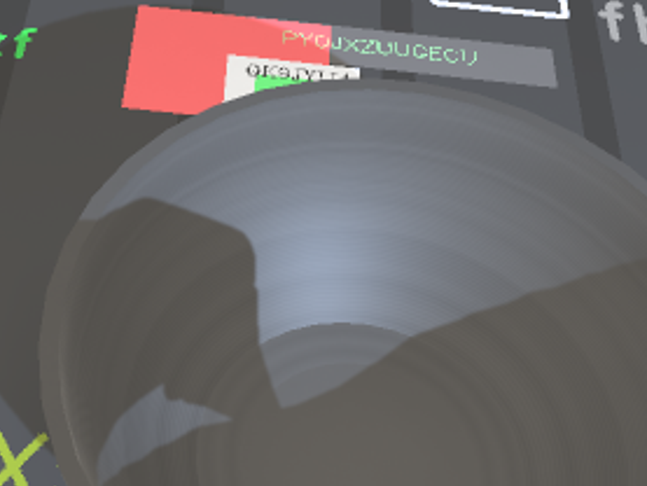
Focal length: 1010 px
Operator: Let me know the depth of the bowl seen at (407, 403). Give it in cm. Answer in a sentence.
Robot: It's about 21.0 cm away.
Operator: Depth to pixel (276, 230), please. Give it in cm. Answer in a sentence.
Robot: Its depth is about 21.0 cm.
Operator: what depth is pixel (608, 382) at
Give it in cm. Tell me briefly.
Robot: About 20.1 cm from the camera.
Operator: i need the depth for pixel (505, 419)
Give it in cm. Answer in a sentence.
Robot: It's roughly 21.0 cm from the lens.
